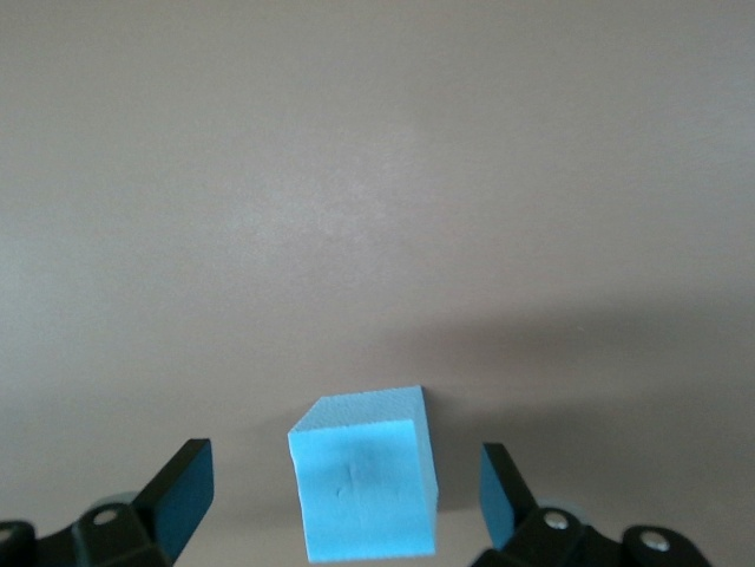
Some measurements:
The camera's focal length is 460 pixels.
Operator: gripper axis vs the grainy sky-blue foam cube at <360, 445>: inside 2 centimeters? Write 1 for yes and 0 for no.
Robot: 1
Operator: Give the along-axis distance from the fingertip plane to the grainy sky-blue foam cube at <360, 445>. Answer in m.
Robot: 0.024 meters
